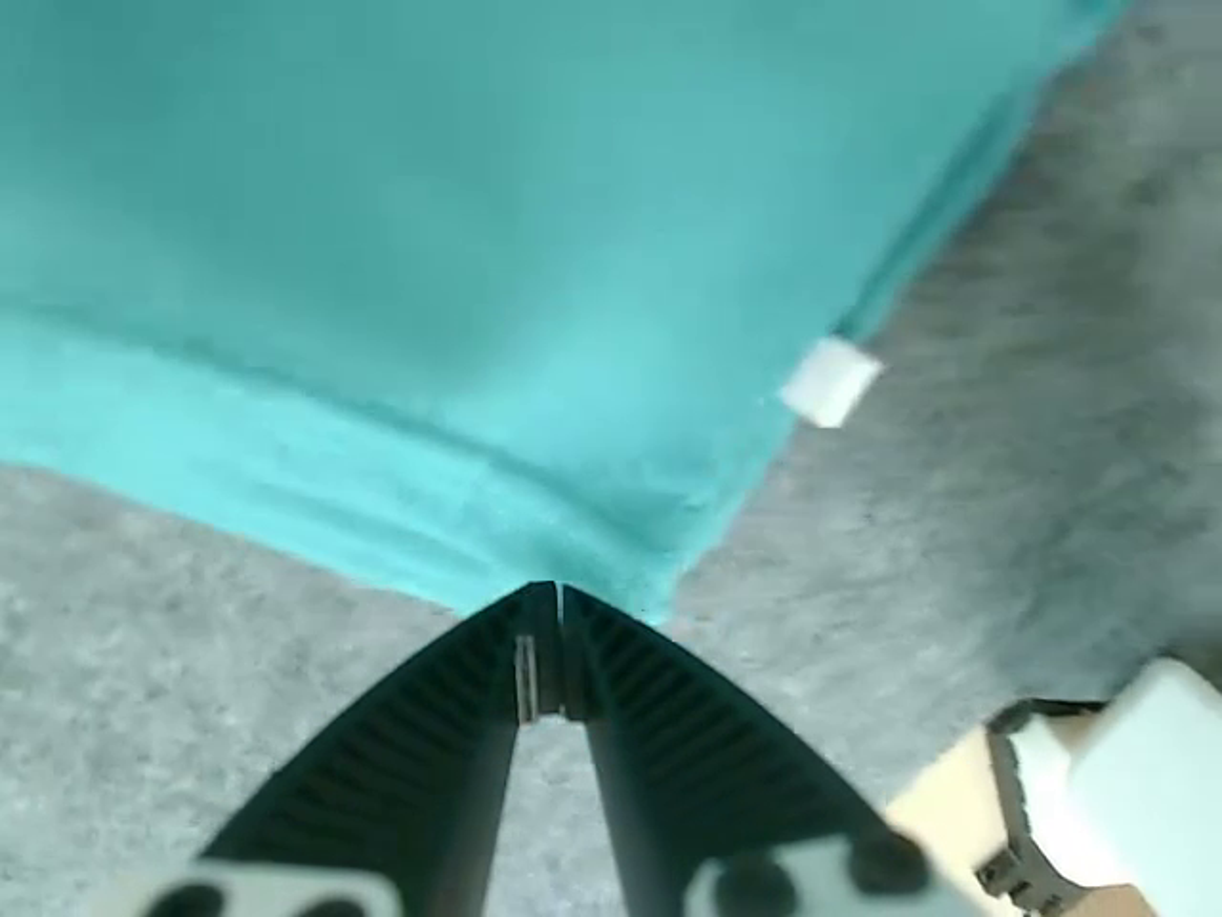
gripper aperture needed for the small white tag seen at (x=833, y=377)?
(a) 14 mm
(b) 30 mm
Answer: a
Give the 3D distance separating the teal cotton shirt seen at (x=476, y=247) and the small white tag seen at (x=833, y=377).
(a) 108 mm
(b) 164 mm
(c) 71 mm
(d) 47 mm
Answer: c
